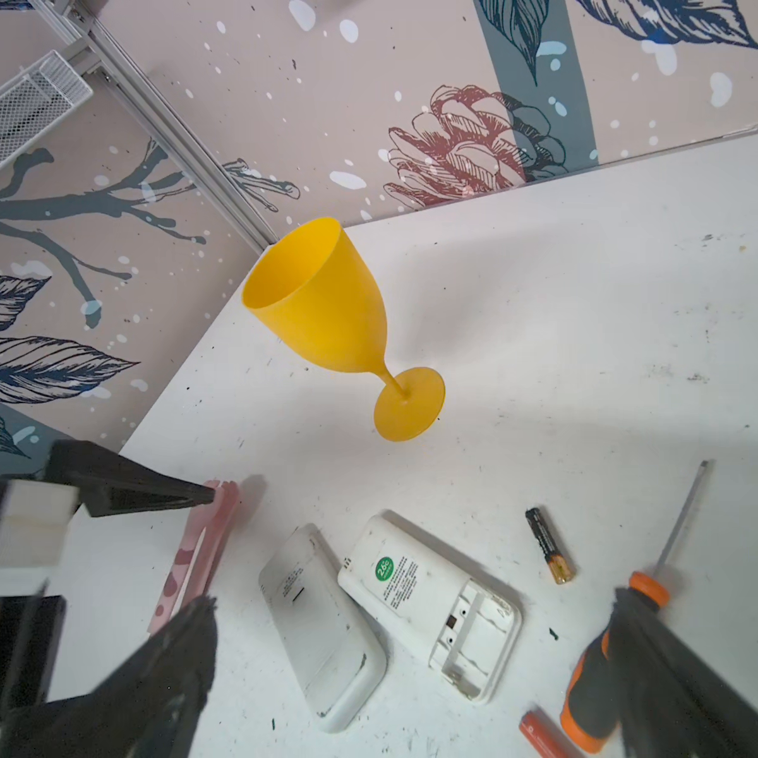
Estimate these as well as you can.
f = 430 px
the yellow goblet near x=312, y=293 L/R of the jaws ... left
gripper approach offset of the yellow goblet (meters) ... 0.193
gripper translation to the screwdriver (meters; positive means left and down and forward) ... -0.082, +0.129, +0.045
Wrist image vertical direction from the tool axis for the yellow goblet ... up
